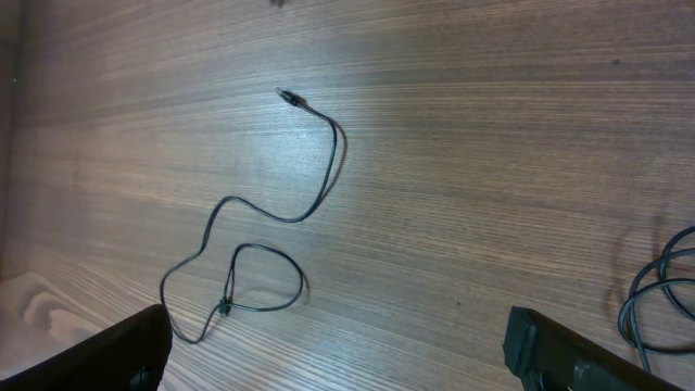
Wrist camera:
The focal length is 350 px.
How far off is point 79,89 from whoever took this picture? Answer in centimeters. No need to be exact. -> 59 centimeters
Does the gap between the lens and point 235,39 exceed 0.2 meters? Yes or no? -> Yes
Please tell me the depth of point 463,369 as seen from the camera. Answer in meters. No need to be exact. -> 0.30 meters
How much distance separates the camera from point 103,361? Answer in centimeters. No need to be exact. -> 7 centimeters
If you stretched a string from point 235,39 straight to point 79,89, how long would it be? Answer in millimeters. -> 357 millimeters
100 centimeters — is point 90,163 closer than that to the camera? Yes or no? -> Yes
